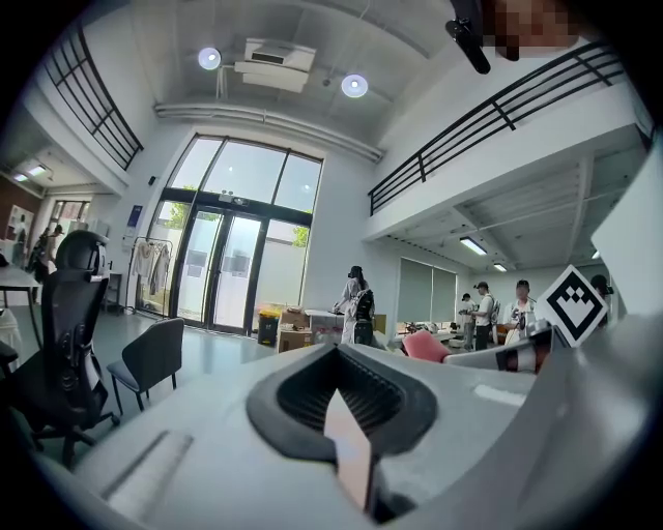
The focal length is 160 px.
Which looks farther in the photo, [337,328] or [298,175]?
[298,175]

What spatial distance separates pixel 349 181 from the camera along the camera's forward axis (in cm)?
351.9

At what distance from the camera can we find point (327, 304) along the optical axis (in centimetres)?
301.8

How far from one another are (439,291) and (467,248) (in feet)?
5.19

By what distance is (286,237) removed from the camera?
10.241 feet

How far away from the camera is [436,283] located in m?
4.33

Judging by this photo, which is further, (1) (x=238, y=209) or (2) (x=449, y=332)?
(2) (x=449, y=332)

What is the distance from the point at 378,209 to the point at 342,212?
823 mm

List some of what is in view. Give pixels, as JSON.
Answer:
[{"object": "cloth", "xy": [425, 345]}]

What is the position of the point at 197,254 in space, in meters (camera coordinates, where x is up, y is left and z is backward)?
(0.267, 2.620, -2.457)

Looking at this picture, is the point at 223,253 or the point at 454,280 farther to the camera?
the point at 454,280

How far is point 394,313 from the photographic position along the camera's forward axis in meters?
3.53

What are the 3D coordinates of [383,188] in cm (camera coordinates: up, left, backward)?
(174.7, -110.0, -316.3)

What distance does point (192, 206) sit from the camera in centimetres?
242.0

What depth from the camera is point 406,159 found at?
2.59 m

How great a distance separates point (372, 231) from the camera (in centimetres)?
309.3

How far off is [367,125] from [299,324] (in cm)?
505.8

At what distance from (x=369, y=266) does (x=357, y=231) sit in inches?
32.54
